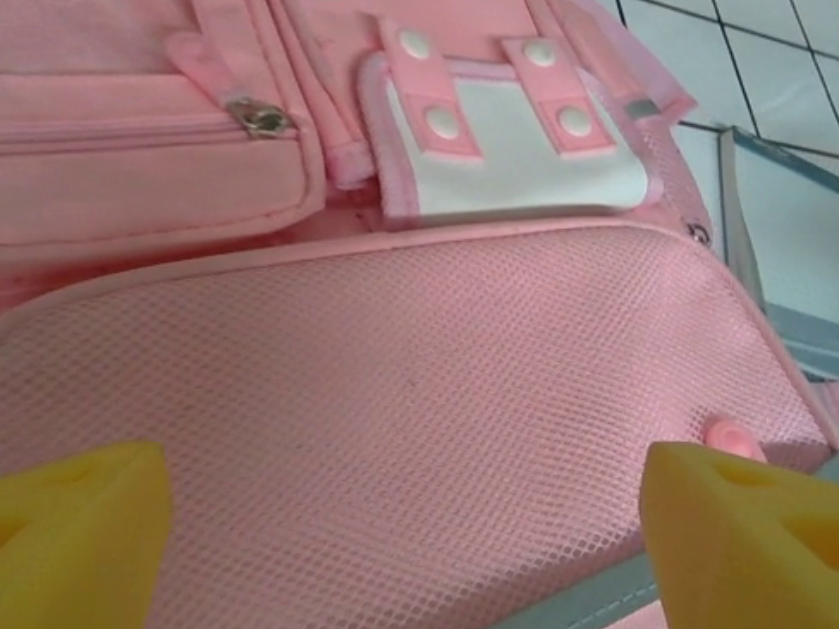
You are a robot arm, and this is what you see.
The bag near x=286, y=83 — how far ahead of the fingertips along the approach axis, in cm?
About 12.6 cm.
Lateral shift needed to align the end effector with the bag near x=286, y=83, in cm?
From here, 3.4 cm to the left.
